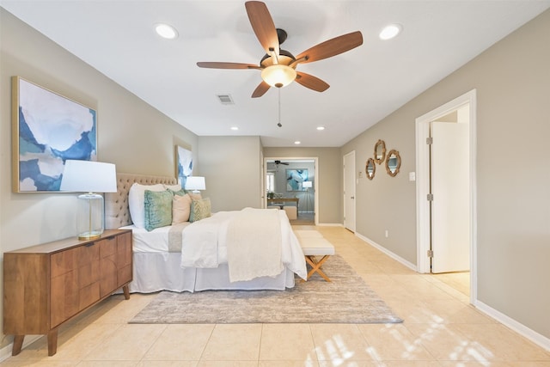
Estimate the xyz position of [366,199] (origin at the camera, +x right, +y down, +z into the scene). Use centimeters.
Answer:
(201, 36, 482)

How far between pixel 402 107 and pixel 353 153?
7.36 feet

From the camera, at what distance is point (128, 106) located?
9.23ft

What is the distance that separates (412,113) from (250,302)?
3.25 metres

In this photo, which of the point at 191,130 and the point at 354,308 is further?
the point at 191,130

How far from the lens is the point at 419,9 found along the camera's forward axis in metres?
1.51

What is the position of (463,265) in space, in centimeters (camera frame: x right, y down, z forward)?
(257, 111, 299)

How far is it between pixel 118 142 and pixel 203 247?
1.64 meters

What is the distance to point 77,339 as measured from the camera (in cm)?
173

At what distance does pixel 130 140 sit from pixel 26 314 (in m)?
2.01

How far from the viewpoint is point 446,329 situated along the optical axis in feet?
5.98

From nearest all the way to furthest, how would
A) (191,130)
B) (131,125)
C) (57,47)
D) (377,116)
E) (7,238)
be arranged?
1. (7,238)
2. (57,47)
3. (131,125)
4. (377,116)
5. (191,130)

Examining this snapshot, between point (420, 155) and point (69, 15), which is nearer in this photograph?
point (69, 15)

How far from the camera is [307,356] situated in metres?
1.55

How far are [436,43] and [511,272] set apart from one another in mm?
2007

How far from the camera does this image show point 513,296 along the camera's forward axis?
1.79m

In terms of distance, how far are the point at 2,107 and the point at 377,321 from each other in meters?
3.31

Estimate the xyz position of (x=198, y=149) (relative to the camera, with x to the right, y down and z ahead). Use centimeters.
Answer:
(-184, -80, 523)

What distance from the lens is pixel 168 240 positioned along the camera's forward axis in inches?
95.5

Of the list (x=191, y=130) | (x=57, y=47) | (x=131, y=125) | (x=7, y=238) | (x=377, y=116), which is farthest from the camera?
(x=191, y=130)

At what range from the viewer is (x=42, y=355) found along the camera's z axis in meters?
1.57

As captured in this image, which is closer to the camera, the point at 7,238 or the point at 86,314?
the point at 7,238

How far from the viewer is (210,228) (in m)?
2.43
